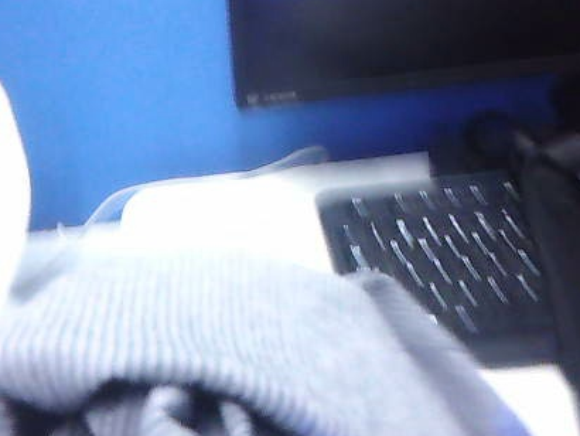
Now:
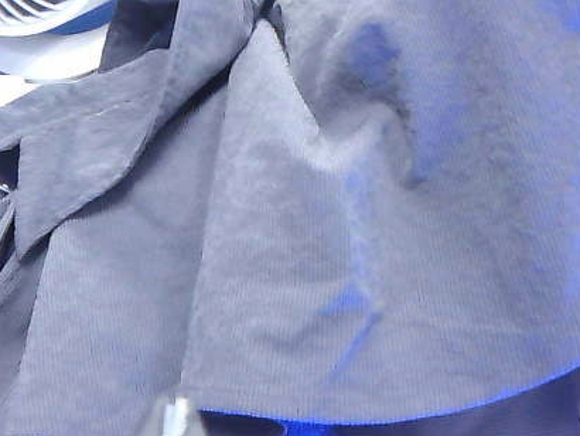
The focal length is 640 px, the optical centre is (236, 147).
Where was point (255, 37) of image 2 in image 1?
out of view
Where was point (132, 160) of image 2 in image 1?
out of view
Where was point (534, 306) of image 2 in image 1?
out of view
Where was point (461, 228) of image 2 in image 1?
out of view
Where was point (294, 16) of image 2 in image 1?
out of view
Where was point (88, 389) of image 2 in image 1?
out of view
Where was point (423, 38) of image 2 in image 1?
out of view
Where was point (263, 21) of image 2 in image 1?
out of view
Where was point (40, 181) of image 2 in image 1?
out of view
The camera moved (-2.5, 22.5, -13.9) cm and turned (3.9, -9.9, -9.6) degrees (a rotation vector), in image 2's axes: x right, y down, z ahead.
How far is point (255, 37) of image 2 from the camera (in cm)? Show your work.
In image 1: out of view, so can't triangulate
Depth: about 28.8 cm
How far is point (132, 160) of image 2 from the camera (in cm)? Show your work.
In image 1: out of view, so can't triangulate
Depth: about 27.2 cm
